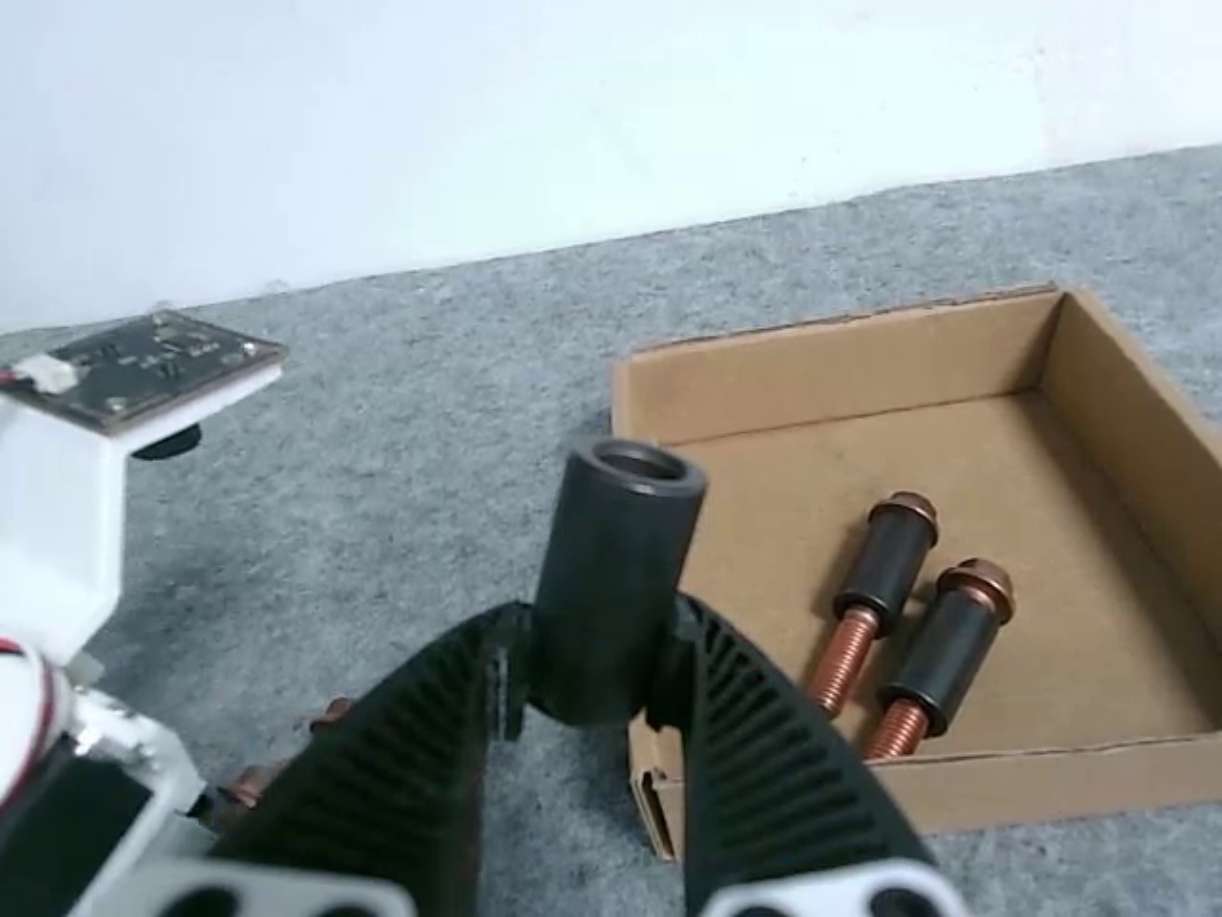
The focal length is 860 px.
Prompt: Measure the width of the sleeve seen at x=613, y=572 from the image. Measure in cm. Number only.
Response: 1.9

Prompt: What depth does the camera see the box seen at x=841, y=373 at (cm)? Number only.
Response: 30.1

Prompt: how long is the sleeve seen at x=613, y=572
Measure in cm. Number only.
Response: 4.1

Prompt: distance from camera to the sleeve seen at x=613, y=572 (cm)? Number only.
Response: 11.4

